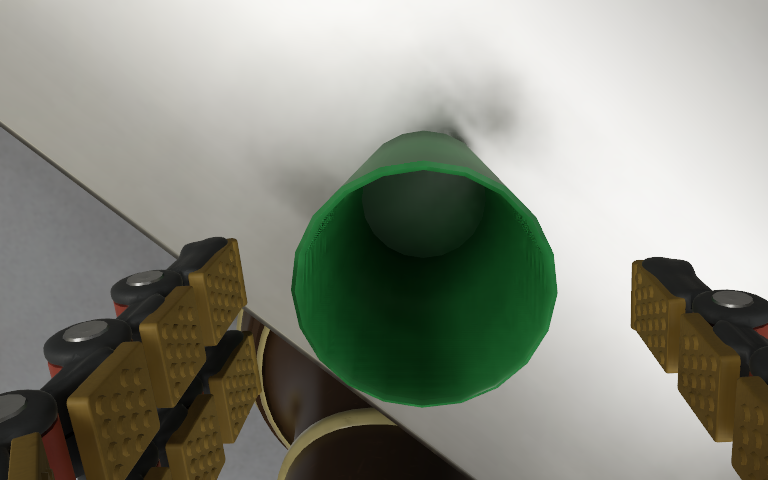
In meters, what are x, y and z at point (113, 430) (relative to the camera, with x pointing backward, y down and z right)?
(-0.109, 0.030, -0.043)

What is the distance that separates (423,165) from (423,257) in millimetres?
116

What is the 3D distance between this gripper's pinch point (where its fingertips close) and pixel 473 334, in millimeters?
63

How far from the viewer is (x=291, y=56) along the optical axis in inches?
10.73

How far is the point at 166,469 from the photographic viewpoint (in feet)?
0.424

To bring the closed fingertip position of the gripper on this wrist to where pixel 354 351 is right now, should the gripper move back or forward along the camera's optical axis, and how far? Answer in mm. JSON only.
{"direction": "forward", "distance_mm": 47}

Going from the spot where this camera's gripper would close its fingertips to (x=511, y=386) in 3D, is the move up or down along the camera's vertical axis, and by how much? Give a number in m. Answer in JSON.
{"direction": "down", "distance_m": 0.045}

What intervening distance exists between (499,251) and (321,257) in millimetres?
69

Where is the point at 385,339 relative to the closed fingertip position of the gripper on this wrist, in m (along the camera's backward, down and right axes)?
(-0.063, 0.012, -0.012)

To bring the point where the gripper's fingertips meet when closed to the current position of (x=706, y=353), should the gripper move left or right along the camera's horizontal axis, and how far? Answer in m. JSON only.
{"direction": "right", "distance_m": 0.048}

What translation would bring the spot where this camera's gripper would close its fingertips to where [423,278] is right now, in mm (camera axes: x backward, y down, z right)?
(-109, -6, 3)

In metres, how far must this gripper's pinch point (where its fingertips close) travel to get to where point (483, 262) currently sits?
0.099

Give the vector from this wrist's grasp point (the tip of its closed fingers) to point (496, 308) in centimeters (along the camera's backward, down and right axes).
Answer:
(-6.2, 0.2, 2.4)

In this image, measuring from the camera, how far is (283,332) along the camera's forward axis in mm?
311

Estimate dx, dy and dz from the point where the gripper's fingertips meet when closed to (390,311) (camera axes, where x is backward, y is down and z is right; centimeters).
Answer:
(-8.0, 0.5, -1.0)

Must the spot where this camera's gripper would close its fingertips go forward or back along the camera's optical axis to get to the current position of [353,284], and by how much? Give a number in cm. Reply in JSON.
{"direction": "forward", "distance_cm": 7.8}

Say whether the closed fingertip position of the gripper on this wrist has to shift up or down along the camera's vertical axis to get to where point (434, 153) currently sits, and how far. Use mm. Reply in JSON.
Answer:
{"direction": "up", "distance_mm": 46}

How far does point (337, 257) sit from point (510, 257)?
0.059m

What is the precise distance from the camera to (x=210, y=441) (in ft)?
0.490

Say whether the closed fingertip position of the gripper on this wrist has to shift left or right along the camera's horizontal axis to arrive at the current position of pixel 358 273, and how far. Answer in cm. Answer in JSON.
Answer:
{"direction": "left", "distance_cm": 2.2}
